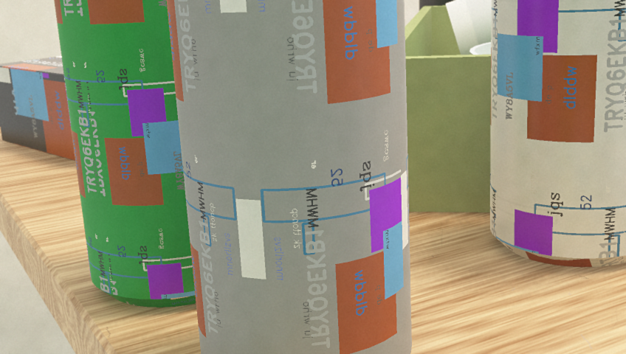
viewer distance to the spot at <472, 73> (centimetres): 37.2
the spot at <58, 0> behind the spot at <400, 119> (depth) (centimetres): 5.8
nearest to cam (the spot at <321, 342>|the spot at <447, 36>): spot at <321, 342>
